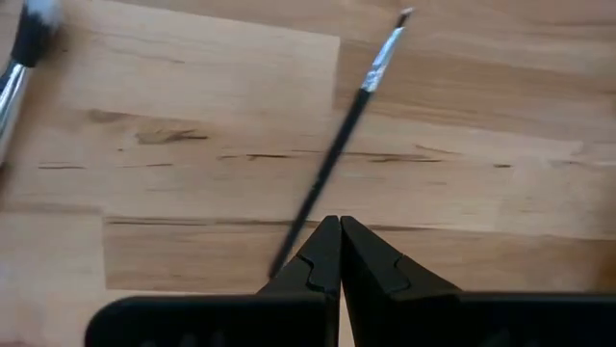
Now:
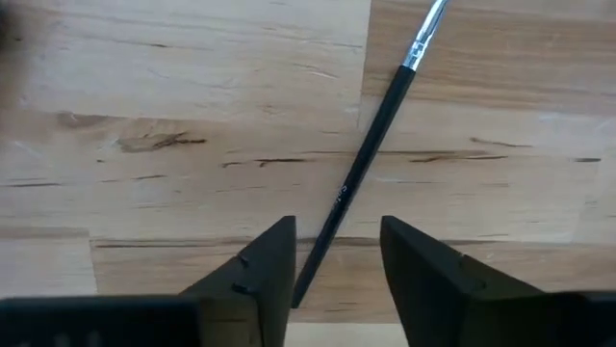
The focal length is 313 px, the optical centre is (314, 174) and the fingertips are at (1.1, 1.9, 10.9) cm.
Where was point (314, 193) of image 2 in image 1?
[292, 184]
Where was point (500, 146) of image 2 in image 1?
[438, 153]
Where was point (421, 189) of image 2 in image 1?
[378, 184]
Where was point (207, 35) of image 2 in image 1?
[214, 56]
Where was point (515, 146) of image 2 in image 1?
[449, 153]
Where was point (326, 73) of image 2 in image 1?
[305, 90]
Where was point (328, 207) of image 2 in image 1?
[303, 196]
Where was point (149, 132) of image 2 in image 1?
[162, 128]
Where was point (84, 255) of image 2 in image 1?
[96, 230]
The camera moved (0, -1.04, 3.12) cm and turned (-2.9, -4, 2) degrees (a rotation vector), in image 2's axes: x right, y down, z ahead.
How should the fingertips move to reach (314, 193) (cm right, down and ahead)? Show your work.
Same point in image 1: (292, 184)
Lens distortion: small
With the camera's turn undone = (292, 184) rotated by (2.9, 4, -2) degrees = (314, 169)
Shift in y = 169 - 193 = -24 px
Pixels from centre = 169 - 174 = -5 px
Depth = (focal length * move down - pixels from centre * move ahead) / shift = (313 * (-1.04) - (-5) * 3.12) / (-24) = (-325.52 - (-15.6)) / (-24) = -309.92 / (-24) = 12.9 cm
Right of the camera = (x - centre x) * depth / focal length = (314 - 314) * 12.9 / 313 = 0.0 cm
Down from the camera = (y - centre y) * depth / focal length = (193 - 174) * 12.9 / 313 = 0.8 cm
From the fingertips = (right, down, depth) - fingertips = (0.0, 0.8, 12.9) - (1.1, 1.9, 10.9) = (-1.1, -1.1, 2.0) cm
If I closed now, would that point be between the fingertips? no
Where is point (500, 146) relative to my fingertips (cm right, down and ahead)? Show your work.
Same point in image 1: (438, 153)
Lens distortion: small
With the camera's turn undone = (438, 153) rotated by (2.9, 4, -2) degrees = (464, 131)
Shift in x = 464 - 500 = -36 px
Pixels from centre = 464 - 314 = 150 px
Depth = (focal length * move right - pixels from centre * move ahead) / shift = (313 * 0 - 150 * 3.12) / (-36) = (0 - 468) / (-36) = -468 / (-36) = 13.0 cm
Right of the camera = (x - centre x) * depth / focal length = (500 - 314) * 13.0 / 313 = 7.7 cm
Down from the camera = (y - centre y) * depth / focal length = (146 - 174) * 13.0 / 313 = -1.2 cm
From the fingertips = (right, down, depth) - fingertips = (7.7, -1.2, 13.0) - (1.1, 1.9, 10.9) = (6.6, -3.1, 2.1) cm
If I closed now, would that point be between the fingertips? no
